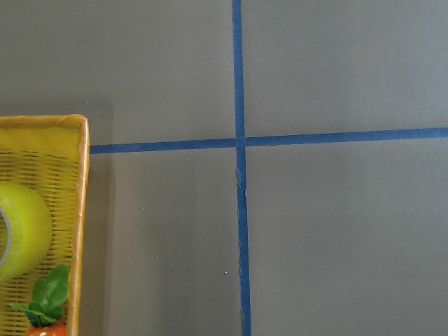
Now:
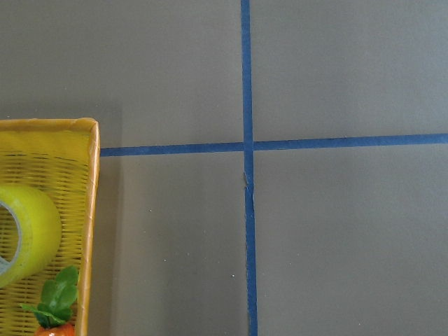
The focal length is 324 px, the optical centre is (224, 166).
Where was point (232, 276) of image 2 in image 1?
[225, 273]
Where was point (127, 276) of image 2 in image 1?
[119, 274]
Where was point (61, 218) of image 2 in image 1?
[52, 216]
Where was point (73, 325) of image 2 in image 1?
[64, 324]
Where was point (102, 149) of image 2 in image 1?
[93, 146]
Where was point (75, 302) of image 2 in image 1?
[66, 301]
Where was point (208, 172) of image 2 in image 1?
[200, 169]
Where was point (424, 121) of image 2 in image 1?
[416, 115]
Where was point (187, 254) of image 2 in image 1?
[179, 251]
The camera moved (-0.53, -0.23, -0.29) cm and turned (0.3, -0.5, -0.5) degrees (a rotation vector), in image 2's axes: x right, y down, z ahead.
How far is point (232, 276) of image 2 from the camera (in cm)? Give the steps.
In image 1: (225, 273)
Lens distortion: small
Without the rotation = (225, 273) rotated by (-0.3, 0.5, 0.5) degrees = (227, 275)
Shift in x = 227 - 232 = -5 px, too small to triangulate
Depth: about 35.4 cm
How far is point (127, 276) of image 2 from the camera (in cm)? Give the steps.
In image 1: (119, 274)
Lens distortion: small
Without the rotation = (119, 274) rotated by (-0.3, 0.5, 0.5) degrees = (121, 275)
Shift in x = 121 - 127 = -6 px, too small to triangulate
Depth: about 36.6 cm
